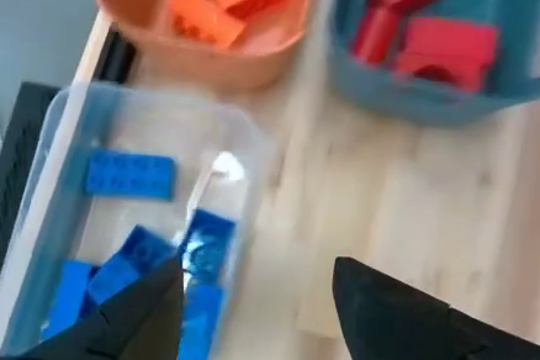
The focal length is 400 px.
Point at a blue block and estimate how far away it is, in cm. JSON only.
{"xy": [127, 174], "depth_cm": 30.3}
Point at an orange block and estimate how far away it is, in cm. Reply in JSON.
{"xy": [205, 24], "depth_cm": 30.3}
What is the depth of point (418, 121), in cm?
30.3
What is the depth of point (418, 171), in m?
0.31
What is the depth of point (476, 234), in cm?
29.8
